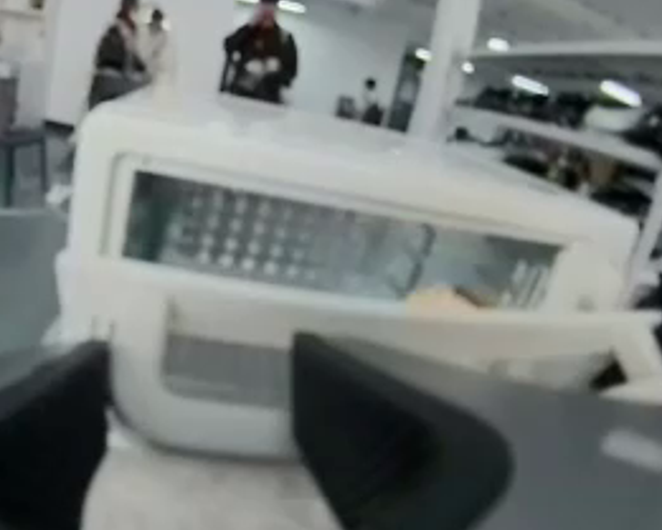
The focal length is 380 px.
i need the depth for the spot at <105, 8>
263.4 cm.

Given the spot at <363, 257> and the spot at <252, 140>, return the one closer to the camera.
The spot at <252, 140>.

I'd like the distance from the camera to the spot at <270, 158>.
19.1 cm.

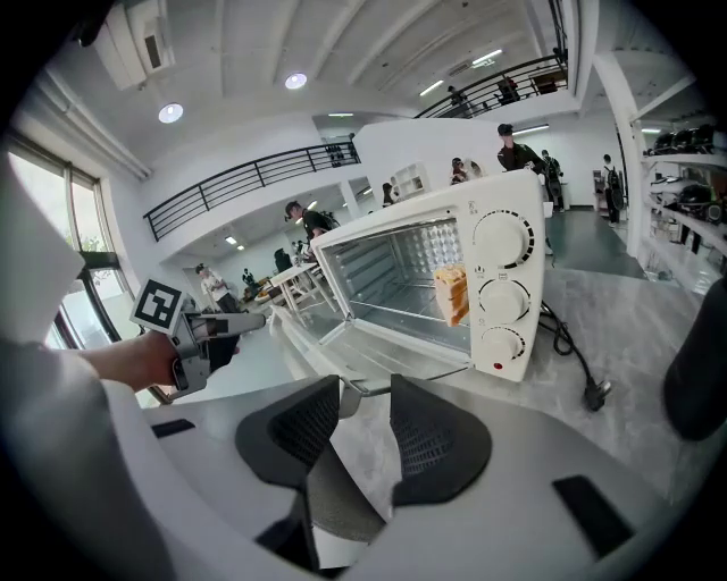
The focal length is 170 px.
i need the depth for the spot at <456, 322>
22.6 cm.

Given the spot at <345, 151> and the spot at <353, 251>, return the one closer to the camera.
The spot at <353, 251>.

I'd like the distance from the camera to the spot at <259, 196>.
340.9 cm.

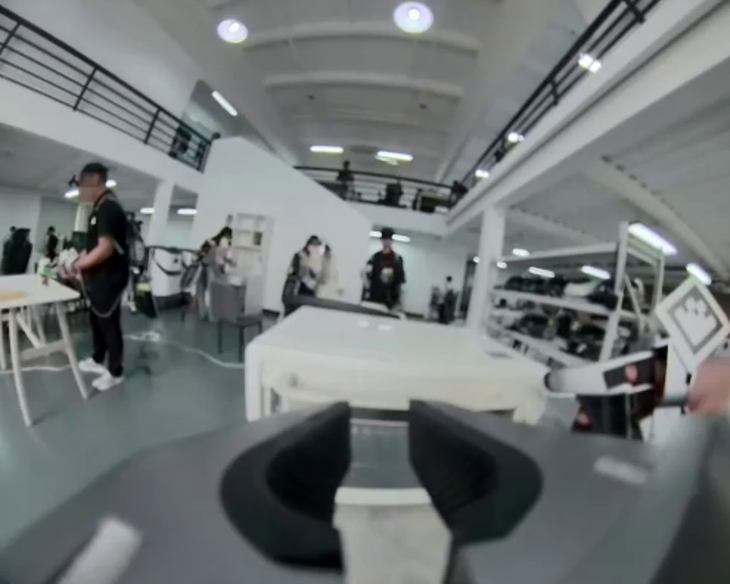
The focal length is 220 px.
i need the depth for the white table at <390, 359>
26.0 cm.

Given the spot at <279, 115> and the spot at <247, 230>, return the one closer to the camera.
The spot at <247, 230>.

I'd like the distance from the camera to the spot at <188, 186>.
361.5 cm.

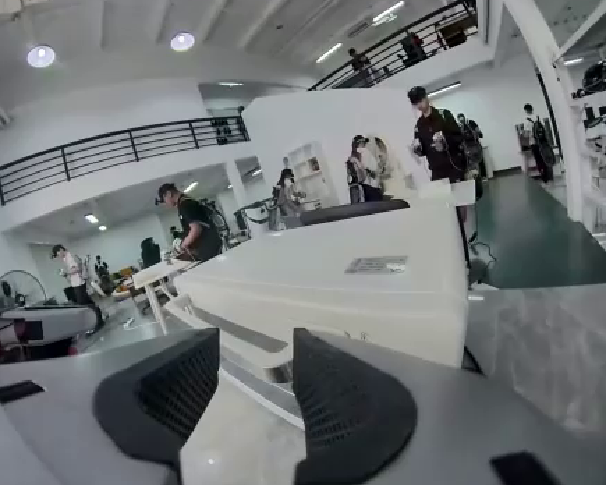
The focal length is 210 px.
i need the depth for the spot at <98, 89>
246.3 cm.

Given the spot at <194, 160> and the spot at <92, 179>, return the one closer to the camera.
The spot at <92, 179>.

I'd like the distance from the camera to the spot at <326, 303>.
15.7 cm.

